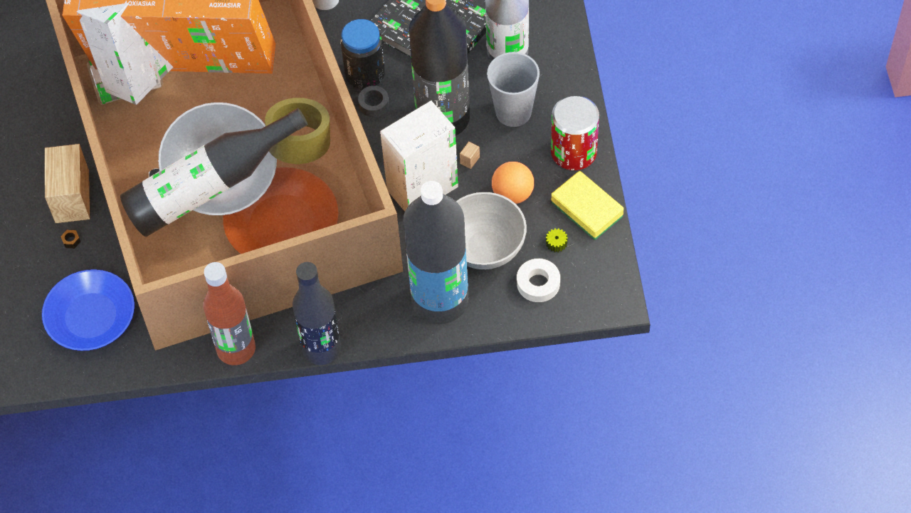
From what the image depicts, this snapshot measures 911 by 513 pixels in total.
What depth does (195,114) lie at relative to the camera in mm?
2964

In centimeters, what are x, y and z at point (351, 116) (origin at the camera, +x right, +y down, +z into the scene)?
(-15.9, -21.4, 288.1)

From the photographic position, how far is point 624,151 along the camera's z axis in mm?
3970

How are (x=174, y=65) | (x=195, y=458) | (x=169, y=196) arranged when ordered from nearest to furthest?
(x=169, y=196), (x=174, y=65), (x=195, y=458)

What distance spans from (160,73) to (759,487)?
4.574 feet

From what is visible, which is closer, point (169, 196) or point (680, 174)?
point (169, 196)

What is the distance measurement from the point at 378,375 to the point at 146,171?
84.5cm

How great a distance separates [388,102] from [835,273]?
116.3 centimetres

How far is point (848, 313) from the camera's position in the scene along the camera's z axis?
147.86 inches

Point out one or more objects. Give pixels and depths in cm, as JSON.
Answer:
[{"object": "can", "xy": [574, 132], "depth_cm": 292.8}]

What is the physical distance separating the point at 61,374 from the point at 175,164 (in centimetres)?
36.3

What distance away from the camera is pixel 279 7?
3.206 metres

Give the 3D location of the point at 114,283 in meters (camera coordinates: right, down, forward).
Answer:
(-0.529, 0.042, 2.921)

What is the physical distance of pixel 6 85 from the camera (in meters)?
3.143

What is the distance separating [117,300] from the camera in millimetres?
2916

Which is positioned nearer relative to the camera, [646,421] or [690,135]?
[646,421]

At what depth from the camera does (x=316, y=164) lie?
9.971 feet

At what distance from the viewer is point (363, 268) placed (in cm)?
288.8
